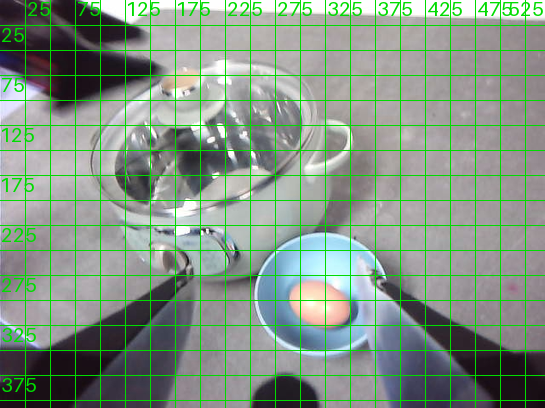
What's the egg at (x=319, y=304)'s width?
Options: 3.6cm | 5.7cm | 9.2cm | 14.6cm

5.7cm

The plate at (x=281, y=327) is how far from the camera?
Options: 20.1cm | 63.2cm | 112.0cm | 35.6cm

35.6cm

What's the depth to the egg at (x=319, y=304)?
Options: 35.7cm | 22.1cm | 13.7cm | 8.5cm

35.7cm

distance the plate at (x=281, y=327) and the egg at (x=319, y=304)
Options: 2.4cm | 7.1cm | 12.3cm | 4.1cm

4.1cm

